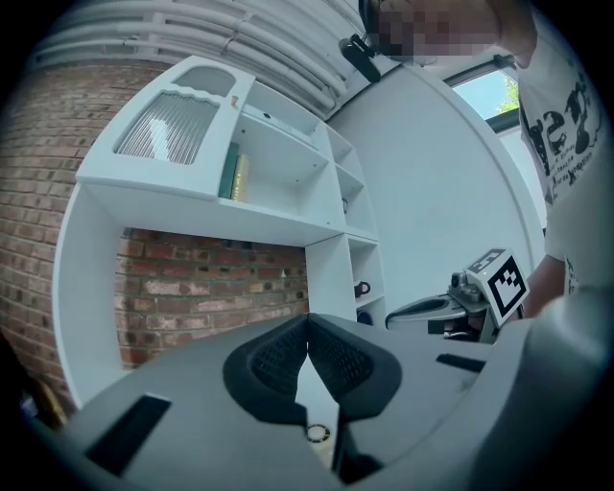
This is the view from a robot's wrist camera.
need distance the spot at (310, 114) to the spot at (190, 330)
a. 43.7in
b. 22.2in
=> a
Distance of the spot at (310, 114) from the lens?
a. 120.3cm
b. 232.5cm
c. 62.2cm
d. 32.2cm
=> c
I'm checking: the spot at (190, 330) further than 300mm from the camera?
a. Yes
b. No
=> a
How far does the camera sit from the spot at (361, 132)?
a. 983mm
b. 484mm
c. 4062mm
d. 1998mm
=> a
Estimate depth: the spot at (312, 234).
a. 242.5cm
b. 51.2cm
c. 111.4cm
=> b
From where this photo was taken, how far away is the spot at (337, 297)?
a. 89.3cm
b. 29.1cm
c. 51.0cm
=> c
